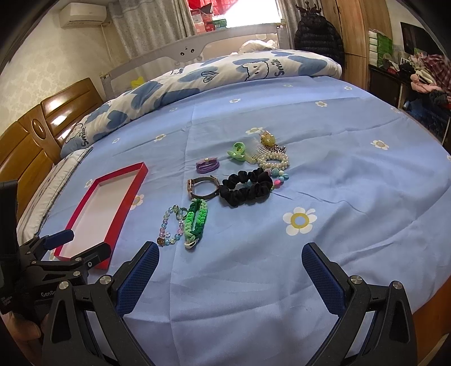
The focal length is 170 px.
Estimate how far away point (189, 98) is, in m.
0.812
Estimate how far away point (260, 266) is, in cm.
19.0
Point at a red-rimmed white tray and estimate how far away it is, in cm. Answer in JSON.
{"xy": [97, 219], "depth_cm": 33.1}
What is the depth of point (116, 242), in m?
0.268
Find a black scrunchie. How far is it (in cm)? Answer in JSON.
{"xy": [262, 182], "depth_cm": 27.4}
